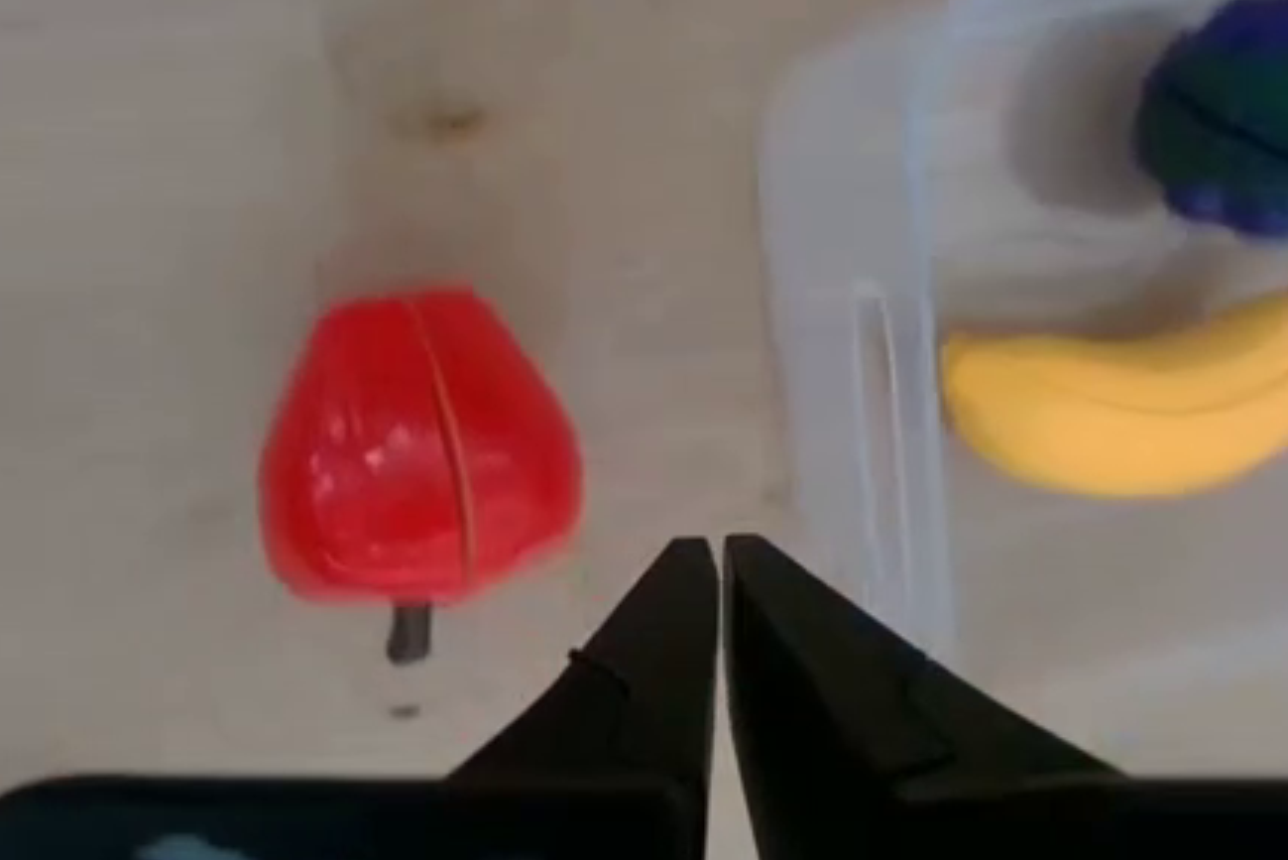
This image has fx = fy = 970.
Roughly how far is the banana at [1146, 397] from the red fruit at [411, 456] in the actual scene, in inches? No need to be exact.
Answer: 6 inches
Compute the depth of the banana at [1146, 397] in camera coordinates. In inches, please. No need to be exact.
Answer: 8 inches
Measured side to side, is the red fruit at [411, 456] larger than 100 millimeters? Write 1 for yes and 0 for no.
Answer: 0
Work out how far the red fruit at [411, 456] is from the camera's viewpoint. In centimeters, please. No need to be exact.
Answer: 16 centimeters
